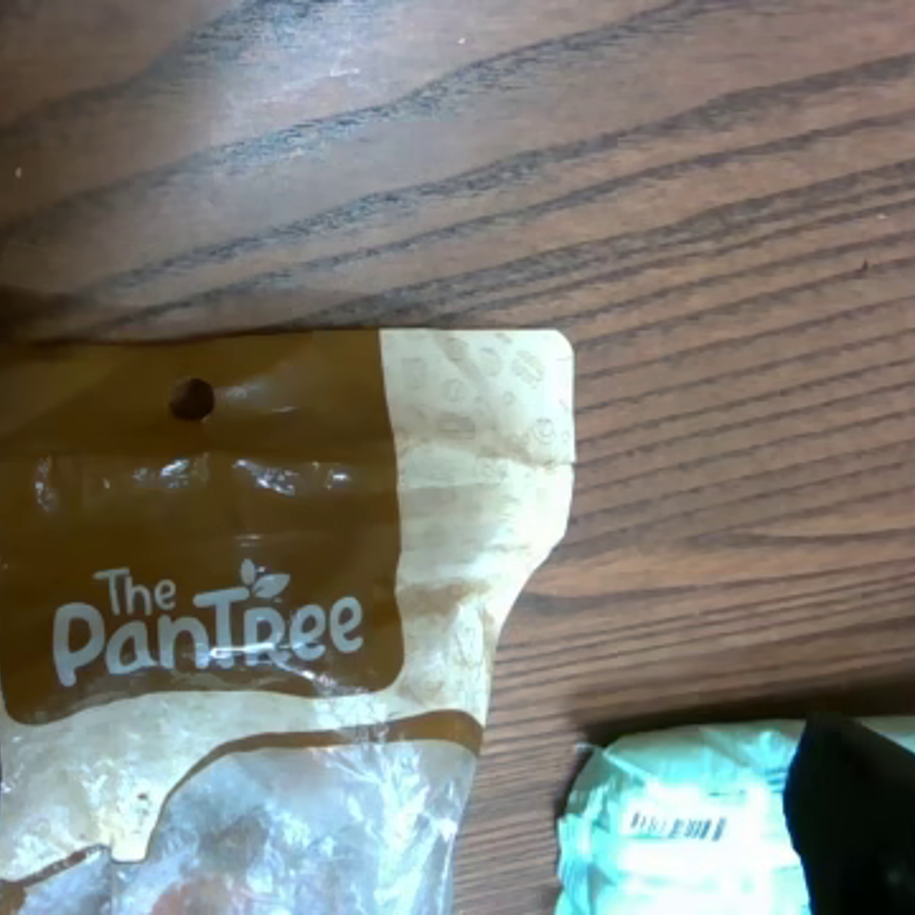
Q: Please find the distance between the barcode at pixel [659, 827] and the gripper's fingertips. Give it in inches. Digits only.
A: 6.4
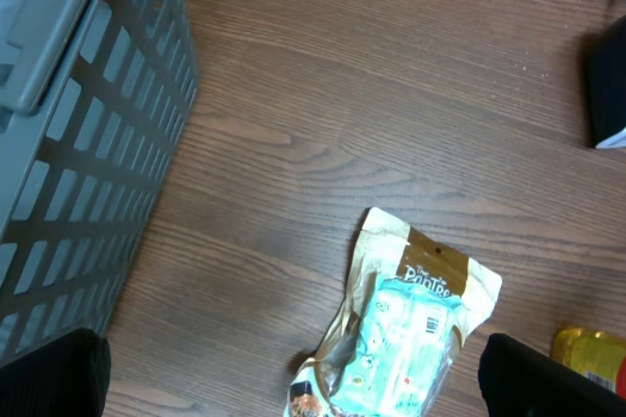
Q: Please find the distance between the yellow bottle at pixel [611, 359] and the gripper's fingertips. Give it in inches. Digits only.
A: 15.3
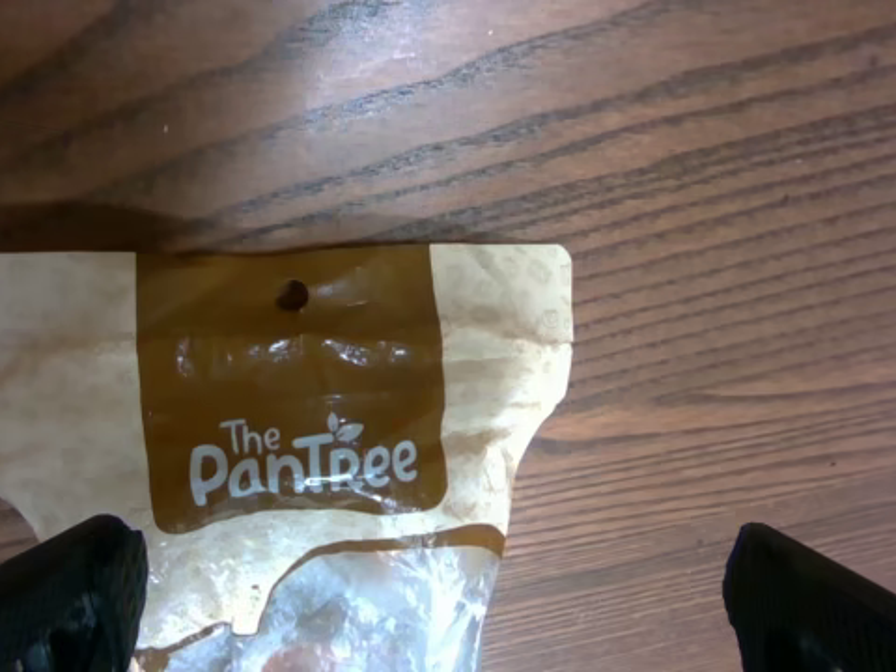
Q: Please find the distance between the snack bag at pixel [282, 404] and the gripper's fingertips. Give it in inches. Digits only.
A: 2.2
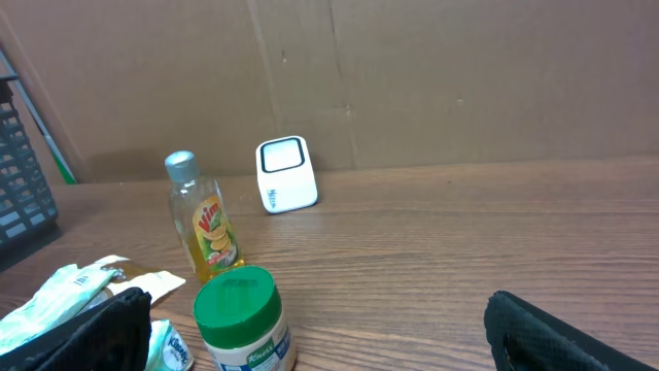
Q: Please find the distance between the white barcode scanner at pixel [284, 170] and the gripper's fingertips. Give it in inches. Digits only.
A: 17.7
